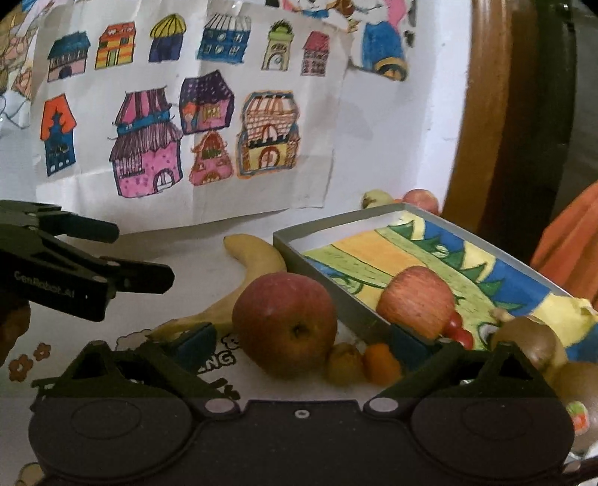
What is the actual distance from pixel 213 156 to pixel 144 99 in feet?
0.330

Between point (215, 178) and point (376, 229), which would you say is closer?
point (215, 178)

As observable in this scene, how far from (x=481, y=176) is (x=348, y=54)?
0.287 meters

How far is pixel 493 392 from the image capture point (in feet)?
0.171

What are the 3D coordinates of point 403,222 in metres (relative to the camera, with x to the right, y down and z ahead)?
(0.162, -0.057, 0.428)

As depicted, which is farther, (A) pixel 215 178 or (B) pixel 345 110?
(B) pixel 345 110

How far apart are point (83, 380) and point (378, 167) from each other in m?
0.453

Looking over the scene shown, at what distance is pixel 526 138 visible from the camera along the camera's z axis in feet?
1.303

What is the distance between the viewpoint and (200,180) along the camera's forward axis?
27.6 cm

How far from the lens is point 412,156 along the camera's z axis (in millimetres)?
456

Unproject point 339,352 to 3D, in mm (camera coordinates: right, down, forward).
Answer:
(25, 63, 179)

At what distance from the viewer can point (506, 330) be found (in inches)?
7.19

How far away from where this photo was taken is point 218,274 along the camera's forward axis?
28.2 cm

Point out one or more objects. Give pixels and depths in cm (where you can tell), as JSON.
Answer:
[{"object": "grey tray", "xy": [315, 273]}, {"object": "small yellow-green fruit", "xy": [343, 362], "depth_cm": 17.4}, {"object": "kiwi", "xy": [526, 340], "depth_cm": 15.9}, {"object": "red apple", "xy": [285, 325], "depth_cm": 16.0}]

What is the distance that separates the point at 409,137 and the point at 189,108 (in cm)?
36.3

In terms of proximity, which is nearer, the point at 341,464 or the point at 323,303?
the point at 341,464

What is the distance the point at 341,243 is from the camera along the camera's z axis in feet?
1.177

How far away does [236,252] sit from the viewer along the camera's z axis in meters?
0.301
